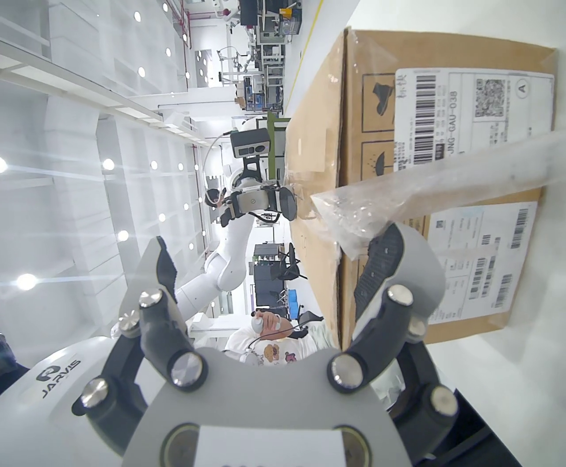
Please compare the surface at (204, 234) and the surface at (416, 41) and say which is nearer to the camera.
the surface at (416, 41)
Say which is nearer to the lens: the surface at (336, 89) or the surface at (478, 392).
the surface at (336, 89)
I'd like the distance from the camera to the surface at (103, 343).
around 15.3 inches
Tell me the distance between the camera and the surface at (413, 359).
around 2.8 inches
What distance separates the surface at (483, 47) from the camera?
around 4.3 inches
Can you estimate how far the surface at (204, 234) is from the surface at (413, 359)?
around 313.1 inches
Can you measure the surface at (478, 392) to the surface at (103, 343)?
around 23.3 inches
